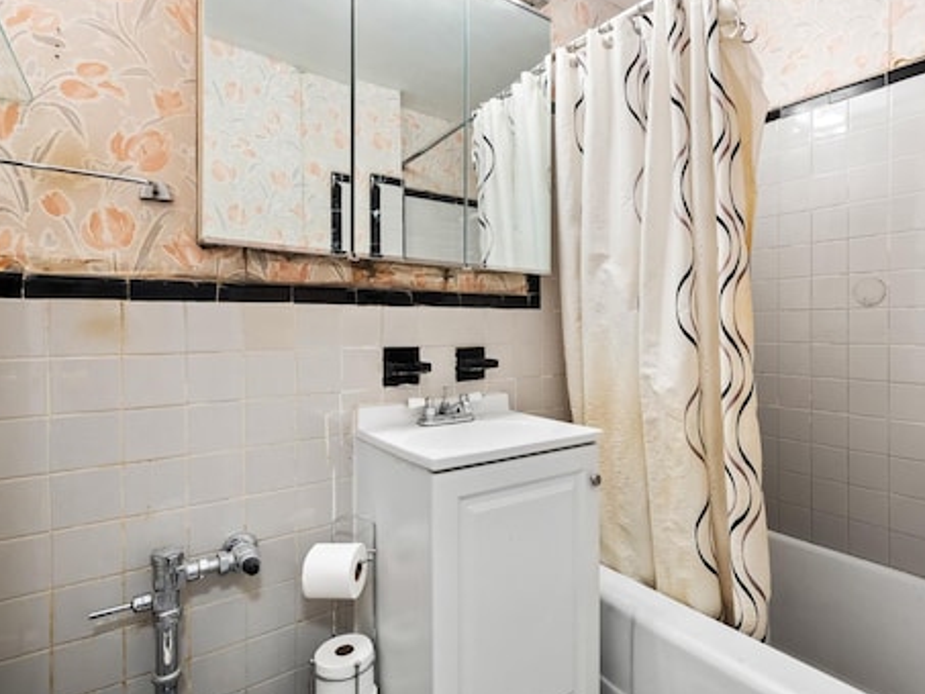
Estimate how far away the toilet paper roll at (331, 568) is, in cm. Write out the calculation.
Opposite edges: (300, 571), (369, 571)
Real span ~ 13.3 cm
Apparent span = 369 - 300 = 69 px
Focal length ~ 510 px
Depth = focal length * real span / apparent span = 510 * 13.3 / 69 = 98.3 cm
